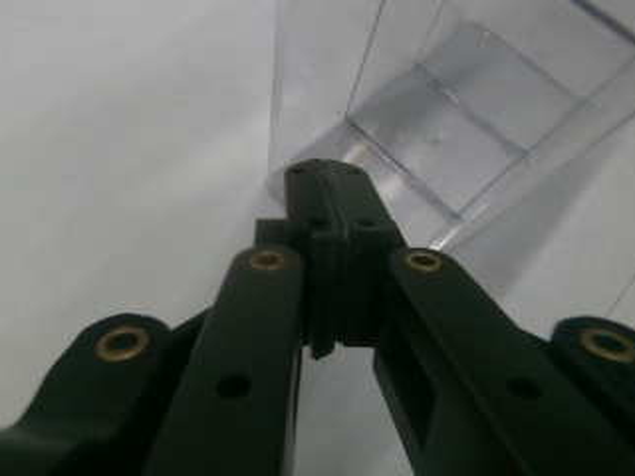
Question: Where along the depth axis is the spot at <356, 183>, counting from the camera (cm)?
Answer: about 10.9 cm

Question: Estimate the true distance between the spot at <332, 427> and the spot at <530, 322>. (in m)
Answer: about 0.071 m

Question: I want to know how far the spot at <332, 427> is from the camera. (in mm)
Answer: about 119 mm

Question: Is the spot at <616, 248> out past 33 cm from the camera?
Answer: no

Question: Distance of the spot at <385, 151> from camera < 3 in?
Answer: no

